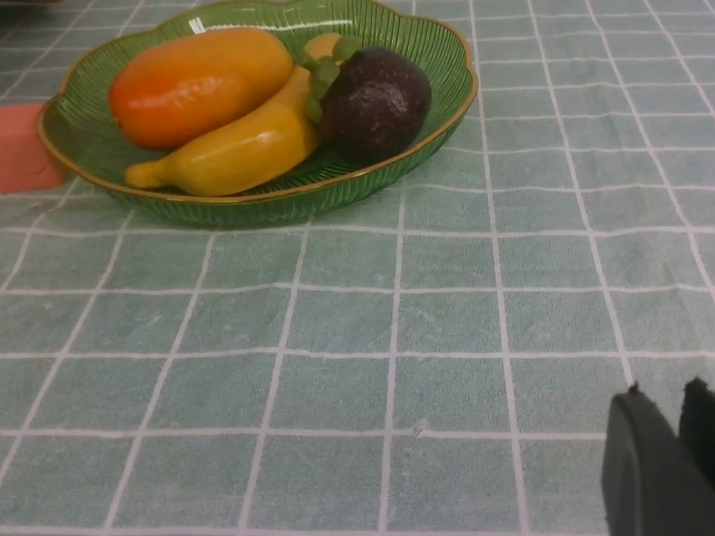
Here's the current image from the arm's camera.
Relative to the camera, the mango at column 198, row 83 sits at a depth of 37.4 cm.
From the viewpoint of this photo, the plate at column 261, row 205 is 32.5 cm away.
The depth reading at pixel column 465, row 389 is 26.9 cm.
